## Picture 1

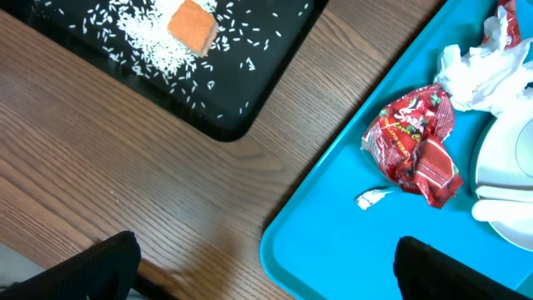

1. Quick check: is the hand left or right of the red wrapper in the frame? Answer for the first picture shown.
Left.
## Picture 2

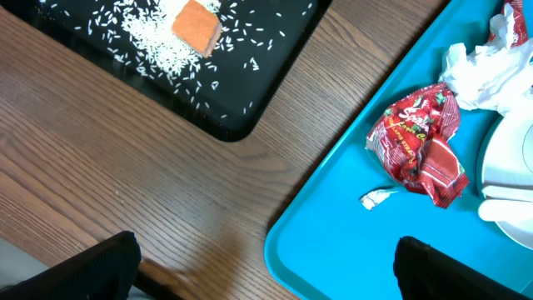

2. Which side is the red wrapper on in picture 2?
Right.
